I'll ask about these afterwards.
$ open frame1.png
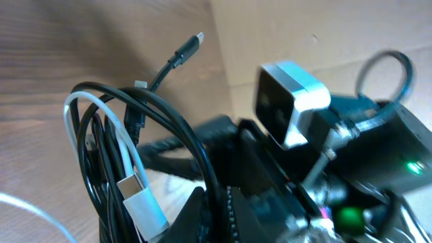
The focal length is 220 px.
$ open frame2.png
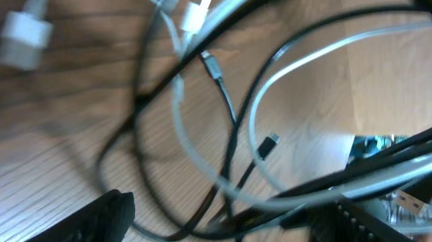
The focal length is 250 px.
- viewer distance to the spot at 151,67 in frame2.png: 188 mm
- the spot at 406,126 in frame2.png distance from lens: 804 mm
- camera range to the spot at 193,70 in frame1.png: 673 mm
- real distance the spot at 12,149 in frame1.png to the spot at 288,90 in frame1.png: 295 mm
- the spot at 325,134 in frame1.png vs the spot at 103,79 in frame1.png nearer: The spot at 325,134 in frame1.png
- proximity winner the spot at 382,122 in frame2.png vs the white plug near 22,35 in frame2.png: The white plug near 22,35 in frame2.png
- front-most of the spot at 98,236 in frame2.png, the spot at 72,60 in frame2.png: The spot at 98,236 in frame2.png
